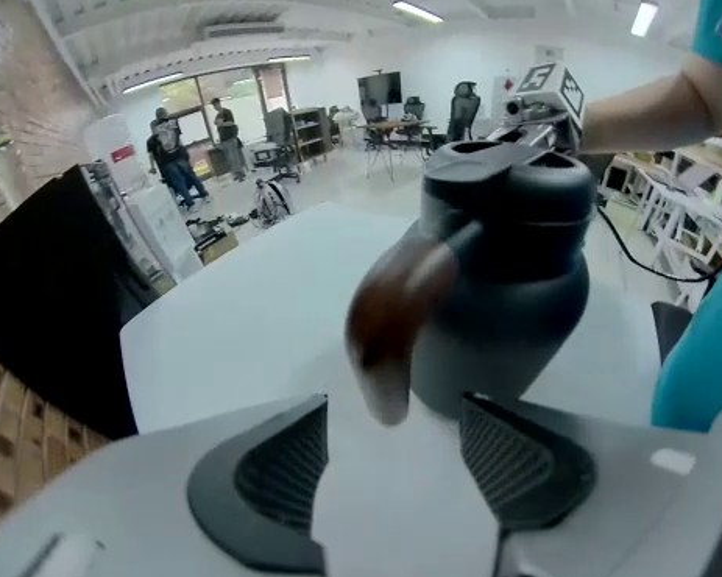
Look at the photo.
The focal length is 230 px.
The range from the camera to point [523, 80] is 20.0cm.
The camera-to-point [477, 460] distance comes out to 7.4cm.
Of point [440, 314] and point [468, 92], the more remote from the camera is point [468, 92].
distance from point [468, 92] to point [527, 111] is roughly 261.7cm
